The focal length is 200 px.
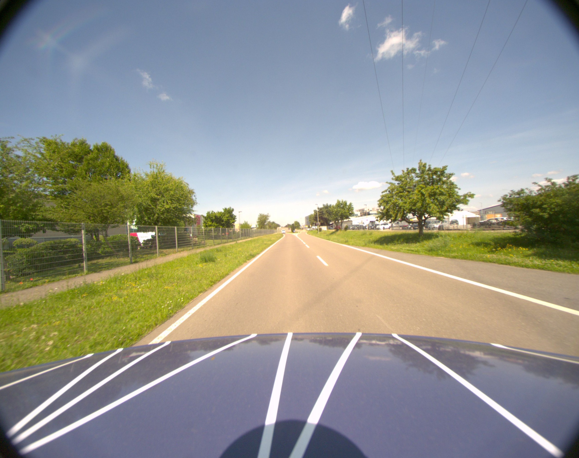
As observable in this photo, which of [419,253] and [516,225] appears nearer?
[516,225]

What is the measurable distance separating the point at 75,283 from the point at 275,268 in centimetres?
729

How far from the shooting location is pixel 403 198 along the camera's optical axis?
1513 centimetres

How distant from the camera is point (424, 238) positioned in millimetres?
14844

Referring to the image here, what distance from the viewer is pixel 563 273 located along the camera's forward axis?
6303mm

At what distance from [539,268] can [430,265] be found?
3.03 metres

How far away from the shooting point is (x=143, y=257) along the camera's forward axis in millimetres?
13596

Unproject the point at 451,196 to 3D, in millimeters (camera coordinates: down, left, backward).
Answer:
(-2317, -10557, -13361)

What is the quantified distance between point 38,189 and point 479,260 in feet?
56.5

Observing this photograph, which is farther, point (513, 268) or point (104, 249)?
point (104, 249)

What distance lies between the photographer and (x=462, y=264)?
8575mm

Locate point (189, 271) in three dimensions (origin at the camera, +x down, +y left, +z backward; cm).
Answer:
(169, 432, -865)

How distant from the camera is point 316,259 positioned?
11.0m

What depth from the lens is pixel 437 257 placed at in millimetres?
10505

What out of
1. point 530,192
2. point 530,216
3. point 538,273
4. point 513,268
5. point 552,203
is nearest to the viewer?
point 538,273

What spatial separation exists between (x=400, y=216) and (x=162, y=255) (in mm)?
17339

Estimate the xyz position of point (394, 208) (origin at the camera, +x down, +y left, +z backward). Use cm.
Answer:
(-169, -759, -1486)

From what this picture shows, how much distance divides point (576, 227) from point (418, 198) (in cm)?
617

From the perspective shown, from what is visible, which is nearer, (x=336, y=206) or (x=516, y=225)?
(x=516, y=225)

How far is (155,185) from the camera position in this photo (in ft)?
53.5

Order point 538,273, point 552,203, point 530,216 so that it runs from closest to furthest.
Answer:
1. point 538,273
2. point 552,203
3. point 530,216

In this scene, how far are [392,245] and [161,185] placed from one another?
62.7 feet

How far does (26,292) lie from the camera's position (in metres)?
6.25
